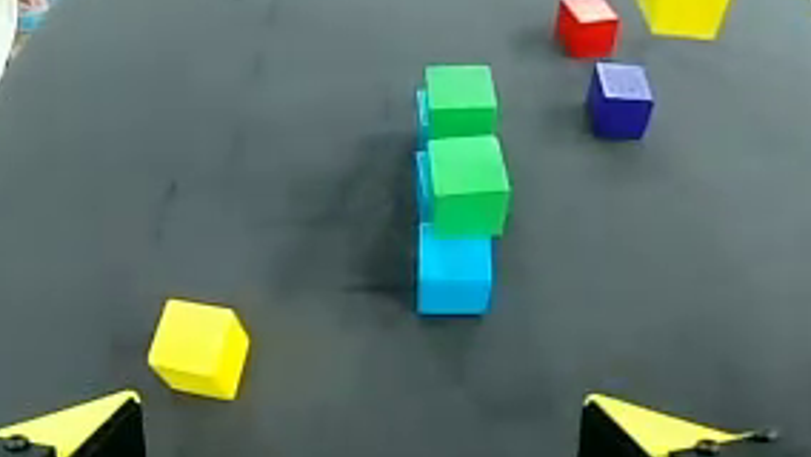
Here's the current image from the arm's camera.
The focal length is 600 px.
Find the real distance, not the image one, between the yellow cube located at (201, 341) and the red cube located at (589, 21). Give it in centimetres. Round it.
I'd say 29 centimetres.
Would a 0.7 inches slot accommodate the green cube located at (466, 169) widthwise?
No
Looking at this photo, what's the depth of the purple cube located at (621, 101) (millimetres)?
304 millimetres or so.
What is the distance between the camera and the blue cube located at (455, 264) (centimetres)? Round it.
25 centimetres or so.
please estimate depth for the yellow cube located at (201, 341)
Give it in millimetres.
232 millimetres or so.
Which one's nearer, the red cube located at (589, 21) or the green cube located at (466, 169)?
The green cube is closer to the camera.
